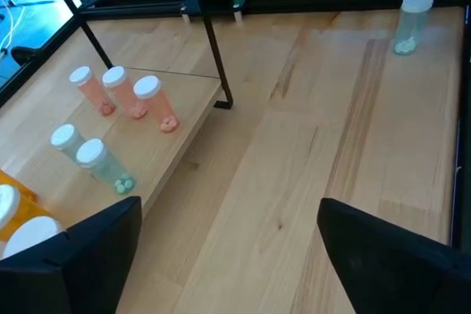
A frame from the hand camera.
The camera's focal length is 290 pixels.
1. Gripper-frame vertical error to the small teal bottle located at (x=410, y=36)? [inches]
Up: 3.2 inches
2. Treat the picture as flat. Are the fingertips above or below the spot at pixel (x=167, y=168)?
Below
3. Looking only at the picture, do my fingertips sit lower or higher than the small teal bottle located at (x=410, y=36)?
Lower
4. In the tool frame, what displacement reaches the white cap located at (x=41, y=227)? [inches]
Left: 5.1 inches, then down: 2.4 inches, then forward: 3.4 inches
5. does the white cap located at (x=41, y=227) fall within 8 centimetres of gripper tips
No
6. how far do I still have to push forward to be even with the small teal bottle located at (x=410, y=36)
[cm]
About 26.3 centimetres
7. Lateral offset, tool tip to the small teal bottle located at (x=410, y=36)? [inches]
Right: 8.9 inches
